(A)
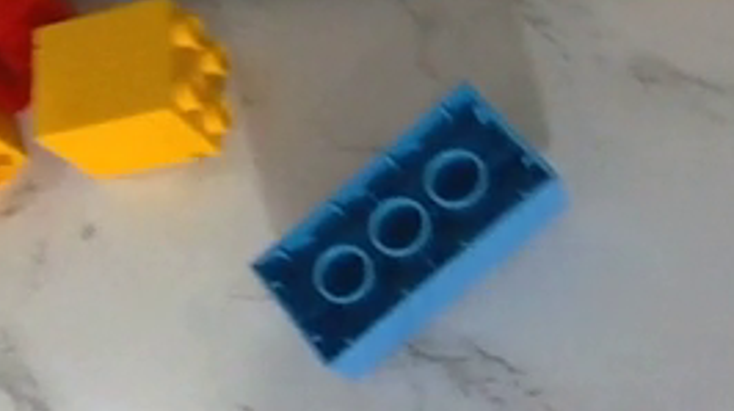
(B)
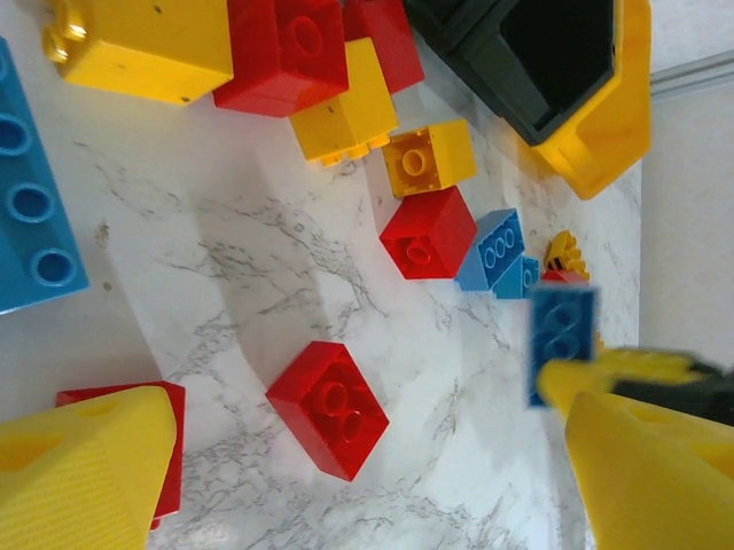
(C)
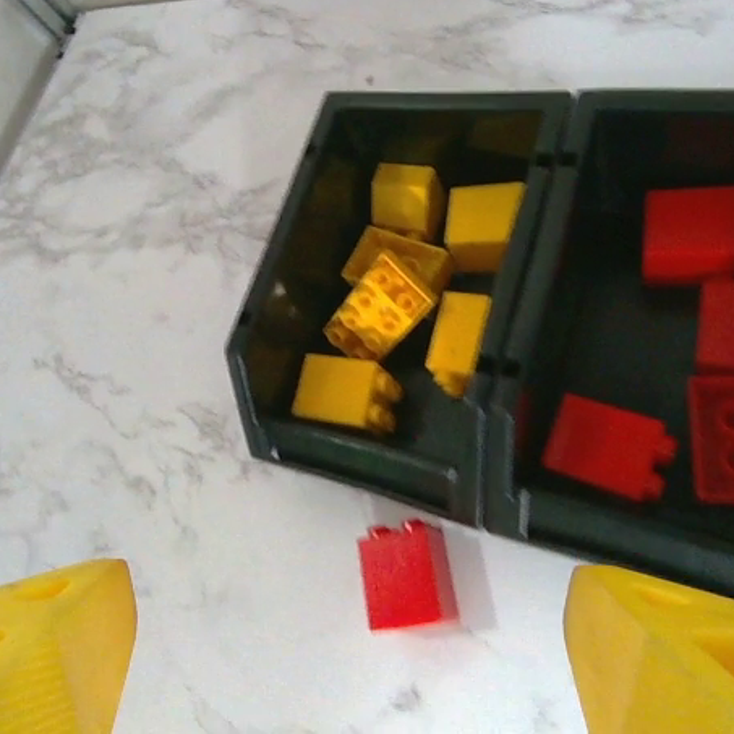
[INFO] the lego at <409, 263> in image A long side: 6 centimeters
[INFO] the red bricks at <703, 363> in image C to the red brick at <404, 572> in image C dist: 15 centimeters
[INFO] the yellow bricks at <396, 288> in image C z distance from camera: 30 centimeters
